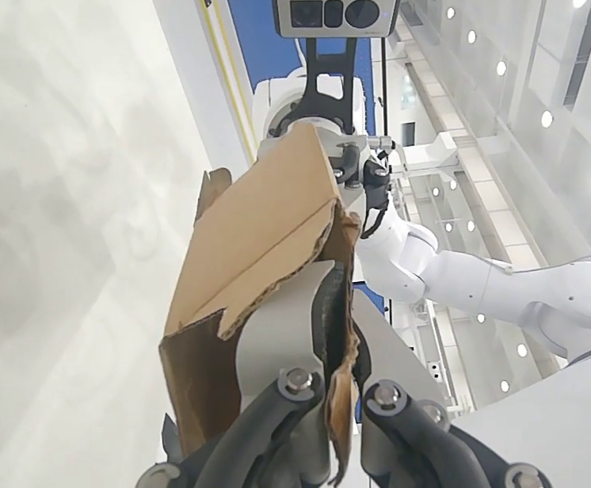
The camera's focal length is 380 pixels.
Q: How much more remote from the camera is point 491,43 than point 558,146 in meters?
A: 1.03
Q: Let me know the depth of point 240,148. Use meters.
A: 3.10
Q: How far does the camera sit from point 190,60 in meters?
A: 2.34
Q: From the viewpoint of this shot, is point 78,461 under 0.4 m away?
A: yes
